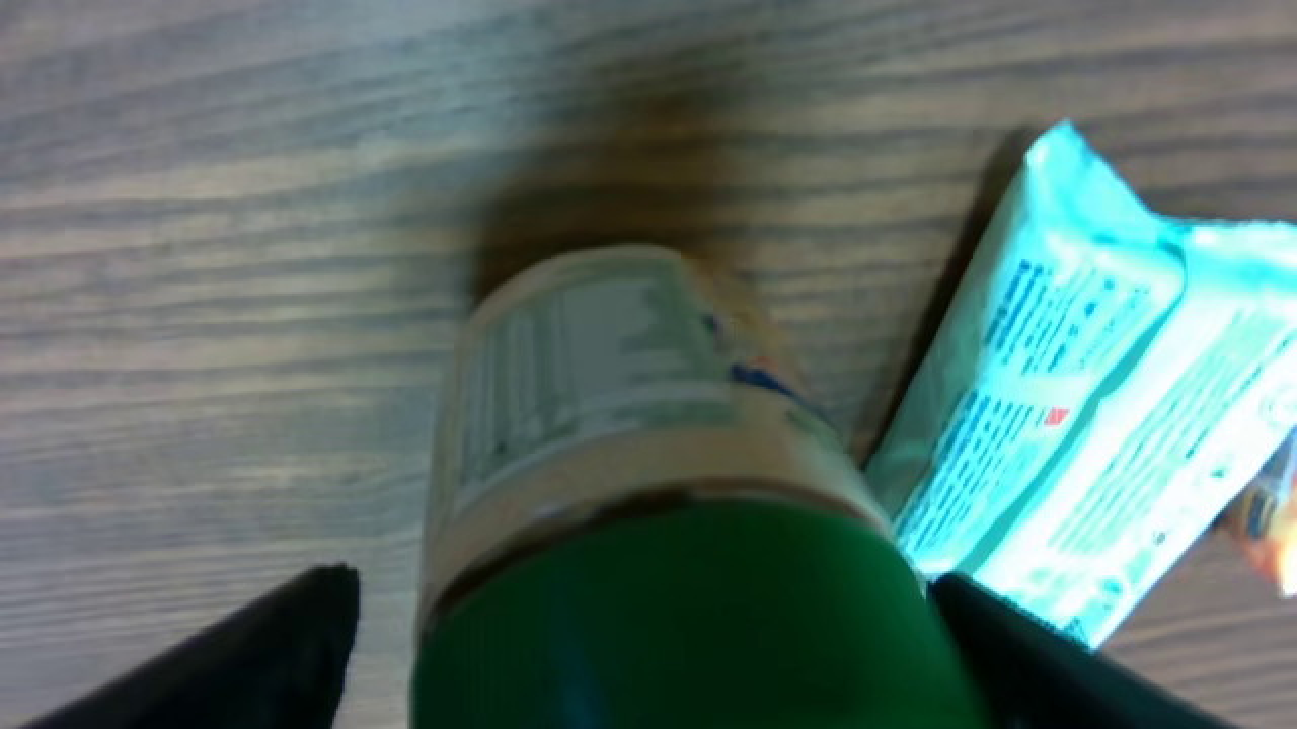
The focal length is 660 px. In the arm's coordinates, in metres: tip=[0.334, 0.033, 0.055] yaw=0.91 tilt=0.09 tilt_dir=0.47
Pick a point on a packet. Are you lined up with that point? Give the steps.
Packet: pixel (1097, 414)
Spot straight below the gripper: (622, 395)
Offset right in the image ≈ 0.091 m
Offset up in the image ≈ 0.008 m (as if seen from straight overhead; perspective puts the point's pixel below the landing spot)
Image right, in the arm's axes = (cos(yaw), sin(yaw)) = (cos(0.91), sin(0.91)) = (0.614, 0.790)
Image up, in the arm's axes = (-sin(yaw), cos(yaw)) = (-0.790, 0.614)
Move = offset right × image right + offset up × image up = 0.091 × (0.614, 0.790) + 0.008 × (-0.790, 0.614) = (0.050, 0.077) m
Goal = tip + move = (0.334, 0.033) + (0.050, 0.077) = (0.384, 0.110) m
Length of the move = √(0.050² + 0.077²) = 0.092 m
Lined up (within 0.02 m)? 0.092 ≥ 0.02, so no
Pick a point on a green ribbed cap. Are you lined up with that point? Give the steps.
Green ribbed cap: pixel (726, 614)
Spot straight below the gripper: (622, 395)
Offset right in the image ≈ 0.007 m
Offset up in the image ≈ 0.024 m (as if seen from straight overhead; perspective puts the point's pixel below the landing spot)
Image right, in the arm's axes = (cos(yaw), sin(yaw)) = (cos(0.91), sin(0.91)) = (0.614, 0.790)
Image up, in the arm's axes = (-sin(yaw), cos(yaw)) = (-0.790, 0.614)
Move = offset right × image right + offset up × image up = 0.007 × (0.614, 0.790) + 0.024 × (-0.790, 0.614) = (-0.015, 0.020) m
Goal = tip + move = (0.334, 0.033) + (-0.015, 0.020) = (0.319, 0.053) m
Length of the move = √((-0.015)² + 0.020²) = 0.025 m
Lined up (within 0.02 m)? 0.025 ≥ 0.02, so no
